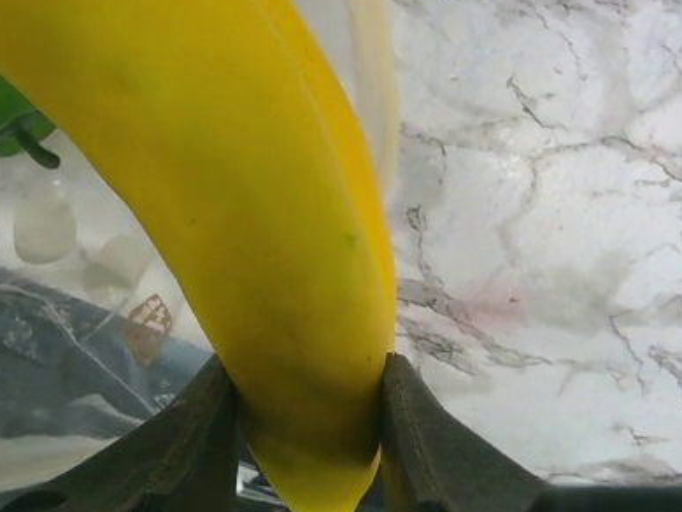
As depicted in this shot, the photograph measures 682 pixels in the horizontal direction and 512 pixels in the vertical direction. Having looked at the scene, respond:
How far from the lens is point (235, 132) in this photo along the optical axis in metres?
0.098

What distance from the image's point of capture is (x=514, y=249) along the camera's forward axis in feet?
1.072

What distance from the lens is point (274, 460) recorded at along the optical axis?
135 mm

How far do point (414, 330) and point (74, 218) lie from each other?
176 millimetres

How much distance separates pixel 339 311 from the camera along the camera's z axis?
11.5cm

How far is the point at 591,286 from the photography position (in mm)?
336

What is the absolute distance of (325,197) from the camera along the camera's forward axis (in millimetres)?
108

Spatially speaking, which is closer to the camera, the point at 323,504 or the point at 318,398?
the point at 318,398

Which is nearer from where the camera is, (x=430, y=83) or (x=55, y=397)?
(x=430, y=83)

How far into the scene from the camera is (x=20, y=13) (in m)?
0.092

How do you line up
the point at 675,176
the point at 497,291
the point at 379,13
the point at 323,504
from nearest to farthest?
the point at 323,504 < the point at 379,13 < the point at 675,176 < the point at 497,291

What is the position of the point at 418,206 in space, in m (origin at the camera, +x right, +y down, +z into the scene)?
(0.035, -0.023, 0.316)

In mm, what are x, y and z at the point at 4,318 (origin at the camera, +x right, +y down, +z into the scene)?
(-175, 32, 355)

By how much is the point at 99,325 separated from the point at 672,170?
28.6 cm

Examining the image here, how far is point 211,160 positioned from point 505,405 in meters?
0.319

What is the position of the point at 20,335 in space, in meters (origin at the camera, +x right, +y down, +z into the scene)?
(-0.169, 0.042, 0.359)

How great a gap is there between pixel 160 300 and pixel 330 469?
0.233 metres

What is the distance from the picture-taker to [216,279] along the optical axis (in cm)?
10.9

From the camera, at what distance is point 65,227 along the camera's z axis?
328 mm

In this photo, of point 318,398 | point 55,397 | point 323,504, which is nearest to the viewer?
point 318,398

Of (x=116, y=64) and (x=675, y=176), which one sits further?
(x=675, y=176)

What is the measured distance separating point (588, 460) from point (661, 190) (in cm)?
17.9
